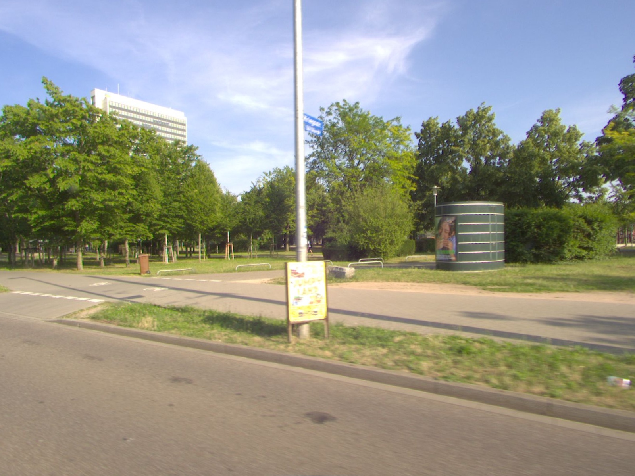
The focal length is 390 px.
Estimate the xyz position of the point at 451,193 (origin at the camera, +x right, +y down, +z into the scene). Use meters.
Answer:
(14.04, -4.49, 40.98)

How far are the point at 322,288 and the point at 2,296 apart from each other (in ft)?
39.9

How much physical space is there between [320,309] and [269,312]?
265 centimetres

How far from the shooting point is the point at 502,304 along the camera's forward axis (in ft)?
27.0

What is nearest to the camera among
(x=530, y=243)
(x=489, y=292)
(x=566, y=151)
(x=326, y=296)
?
(x=326, y=296)

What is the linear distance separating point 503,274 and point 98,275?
56.5 ft

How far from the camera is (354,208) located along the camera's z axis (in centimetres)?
2636

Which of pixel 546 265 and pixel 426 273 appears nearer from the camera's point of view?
pixel 426 273

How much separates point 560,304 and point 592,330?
214cm

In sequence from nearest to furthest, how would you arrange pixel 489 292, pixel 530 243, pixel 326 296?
pixel 326 296 < pixel 489 292 < pixel 530 243

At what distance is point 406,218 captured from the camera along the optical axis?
25.6 metres

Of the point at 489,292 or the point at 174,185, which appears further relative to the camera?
the point at 174,185

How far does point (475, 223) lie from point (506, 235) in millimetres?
4698

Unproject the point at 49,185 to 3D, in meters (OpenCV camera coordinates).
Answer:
(-13.45, -2.53, 19.46)

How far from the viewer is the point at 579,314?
7.21 metres

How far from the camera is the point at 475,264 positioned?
50.7ft

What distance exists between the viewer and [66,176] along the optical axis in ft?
64.6

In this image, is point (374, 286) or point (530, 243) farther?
point (530, 243)

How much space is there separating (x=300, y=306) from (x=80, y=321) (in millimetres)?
4894

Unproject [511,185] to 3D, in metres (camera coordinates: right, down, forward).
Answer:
(17.85, -4.59, 36.15)

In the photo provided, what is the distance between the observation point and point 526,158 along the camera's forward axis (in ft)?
116

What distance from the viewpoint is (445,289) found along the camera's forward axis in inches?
432

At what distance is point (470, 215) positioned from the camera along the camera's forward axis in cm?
1546
